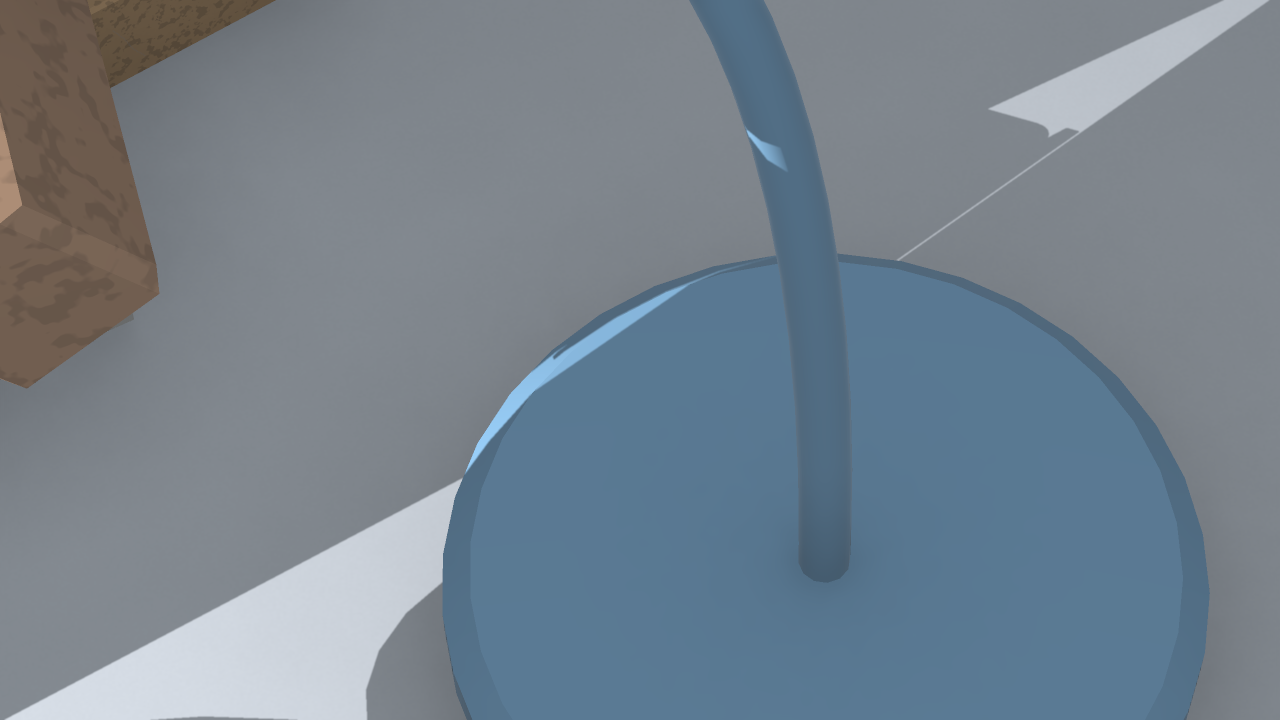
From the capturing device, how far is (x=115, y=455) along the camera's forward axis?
63.1 centimetres

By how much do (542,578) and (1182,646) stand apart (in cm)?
10.7

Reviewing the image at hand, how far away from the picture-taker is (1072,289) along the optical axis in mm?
646

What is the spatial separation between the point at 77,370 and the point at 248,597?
5.7 cm

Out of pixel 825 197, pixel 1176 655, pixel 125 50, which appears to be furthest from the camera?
pixel 125 50

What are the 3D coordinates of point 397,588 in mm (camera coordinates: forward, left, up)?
(616, 42, -39)

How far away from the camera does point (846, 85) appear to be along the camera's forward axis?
0.671 m

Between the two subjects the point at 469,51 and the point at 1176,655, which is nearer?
the point at 1176,655

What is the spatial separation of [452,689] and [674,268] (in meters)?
0.093

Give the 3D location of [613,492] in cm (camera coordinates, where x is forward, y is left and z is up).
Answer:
(60.5, 0.4, -2.2)

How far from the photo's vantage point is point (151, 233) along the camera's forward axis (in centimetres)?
65.6

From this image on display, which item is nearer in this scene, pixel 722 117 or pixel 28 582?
pixel 28 582

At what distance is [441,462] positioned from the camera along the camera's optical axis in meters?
0.629

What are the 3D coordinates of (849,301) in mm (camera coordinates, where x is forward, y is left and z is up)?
(624, -37, 10)

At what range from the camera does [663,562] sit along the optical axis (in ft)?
1.961

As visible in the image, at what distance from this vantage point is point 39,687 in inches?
23.92

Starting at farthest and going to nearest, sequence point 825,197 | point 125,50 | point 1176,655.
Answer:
1. point 125,50
2. point 1176,655
3. point 825,197

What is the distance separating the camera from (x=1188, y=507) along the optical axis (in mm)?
606

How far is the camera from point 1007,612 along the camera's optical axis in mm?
592

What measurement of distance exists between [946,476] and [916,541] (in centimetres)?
1.4

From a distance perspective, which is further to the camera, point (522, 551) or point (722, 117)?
point (722, 117)

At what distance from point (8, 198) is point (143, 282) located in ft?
0.070

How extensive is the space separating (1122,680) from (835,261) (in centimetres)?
10.9
